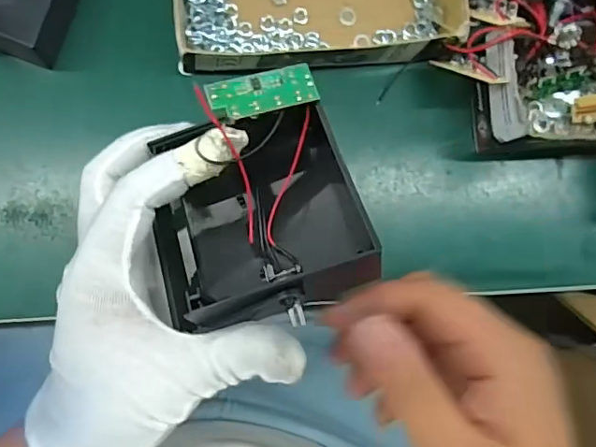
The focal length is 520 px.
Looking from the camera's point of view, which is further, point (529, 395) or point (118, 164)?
point (118, 164)

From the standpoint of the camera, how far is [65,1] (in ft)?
0.953

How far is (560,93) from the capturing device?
36.8cm

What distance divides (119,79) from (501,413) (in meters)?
0.280

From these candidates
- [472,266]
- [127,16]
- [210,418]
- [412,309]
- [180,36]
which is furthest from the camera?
[210,418]

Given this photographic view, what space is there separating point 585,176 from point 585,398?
15.2 cm

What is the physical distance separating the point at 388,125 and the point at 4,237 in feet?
0.841

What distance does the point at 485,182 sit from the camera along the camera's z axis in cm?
36.3

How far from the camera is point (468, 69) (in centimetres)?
33.1

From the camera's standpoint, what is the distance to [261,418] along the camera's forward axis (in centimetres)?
42.7

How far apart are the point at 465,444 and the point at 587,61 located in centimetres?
26.8

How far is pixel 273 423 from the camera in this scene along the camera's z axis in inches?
16.79

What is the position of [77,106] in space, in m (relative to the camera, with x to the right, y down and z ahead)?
(-0.141, -0.075, 0.319)

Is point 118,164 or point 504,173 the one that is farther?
point 504,173

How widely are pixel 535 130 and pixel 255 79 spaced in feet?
0.756

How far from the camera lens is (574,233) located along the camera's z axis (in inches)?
14.66

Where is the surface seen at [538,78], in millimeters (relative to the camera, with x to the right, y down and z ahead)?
(154, -94, 349)

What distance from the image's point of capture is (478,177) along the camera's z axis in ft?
1.189

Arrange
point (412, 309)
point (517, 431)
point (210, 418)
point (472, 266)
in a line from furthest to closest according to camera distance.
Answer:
point (210, 418), point (472, 266), point (412, 309), point (517, 431)

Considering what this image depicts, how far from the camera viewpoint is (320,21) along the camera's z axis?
344mm

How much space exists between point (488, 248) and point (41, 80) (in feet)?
1.027

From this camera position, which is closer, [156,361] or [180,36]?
[156,361]

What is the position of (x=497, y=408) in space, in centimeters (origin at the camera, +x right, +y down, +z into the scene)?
(7.7, 7.2, 21.4)
